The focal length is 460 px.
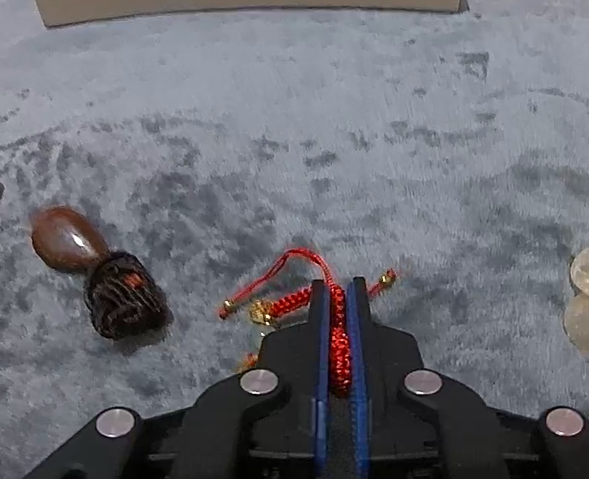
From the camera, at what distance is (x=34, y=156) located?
7.85 inches

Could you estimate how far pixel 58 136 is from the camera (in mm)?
207

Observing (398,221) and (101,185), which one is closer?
(398,221)

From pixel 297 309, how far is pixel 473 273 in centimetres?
5.9

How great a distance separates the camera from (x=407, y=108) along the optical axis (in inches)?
7.78

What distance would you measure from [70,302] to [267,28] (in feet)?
0.646

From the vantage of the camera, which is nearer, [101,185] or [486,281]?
[486,281]

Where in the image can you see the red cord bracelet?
(341, 354)

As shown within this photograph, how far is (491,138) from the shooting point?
178 mm

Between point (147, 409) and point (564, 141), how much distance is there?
0.628 feet

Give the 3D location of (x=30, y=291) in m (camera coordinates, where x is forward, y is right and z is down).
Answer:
(0.156, -0.102, 0.023)

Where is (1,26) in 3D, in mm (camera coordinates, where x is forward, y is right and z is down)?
(342, -290, -192)

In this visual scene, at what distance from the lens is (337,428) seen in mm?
119

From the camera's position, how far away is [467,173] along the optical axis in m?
0.169

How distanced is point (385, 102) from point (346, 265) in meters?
0.091

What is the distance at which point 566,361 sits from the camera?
12.2cm

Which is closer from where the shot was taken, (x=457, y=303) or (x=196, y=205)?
(x=457, y=303)

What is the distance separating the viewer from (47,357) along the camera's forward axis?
14.1cm
